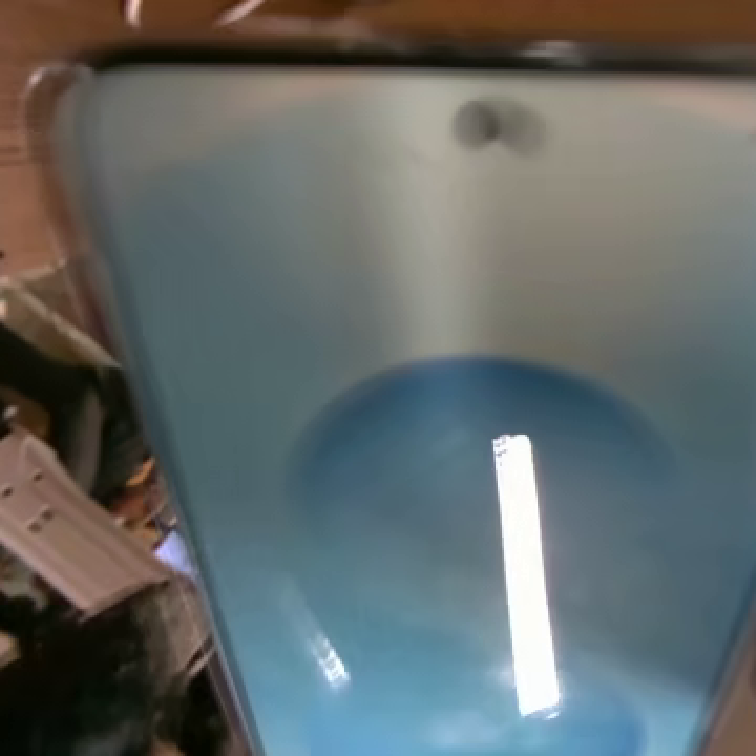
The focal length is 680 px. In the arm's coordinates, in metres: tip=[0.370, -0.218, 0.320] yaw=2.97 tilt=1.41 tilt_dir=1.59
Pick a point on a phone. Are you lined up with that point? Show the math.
Phone: pixel (513, 282)
Where the gripper would land if lowered straight down: (473, 620)
Error right in the picture: about 0.039 m
Error up in the picture: about 0.016 m
Picture right, in the arm's axes = (cos(yaw), sin(yaw)) = (cos(2.97), sin(2.97)) = (-0.985, 0.171)
Picture up, in the arm's axes = (-sin(yaw), cos(yaw)) = (-0.171, -0.985)
Move = error right * picture right + error up * picture up = 0.039 * (-0.985, 0.171) + 0.016 * (-0.171, -0.985) = (-0.041, -0.009) m
Goal = tip + move = (0.370, -0.218) + (-0.041, -0.009) = (0.329, -0.227) m
Distance to move = sqrt((-0.041)^2 + (-0.009)^2) = 0.042 m
Lined up (within 0.02 m)? 0.042 >= 0.02, so no
